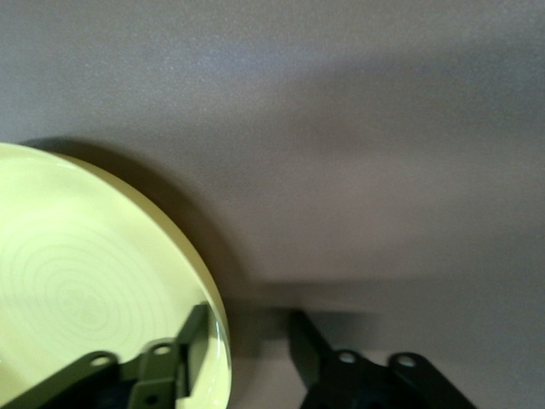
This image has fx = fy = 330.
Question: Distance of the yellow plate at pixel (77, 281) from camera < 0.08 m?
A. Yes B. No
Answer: B

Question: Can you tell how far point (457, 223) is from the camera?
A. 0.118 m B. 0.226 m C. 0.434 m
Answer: A

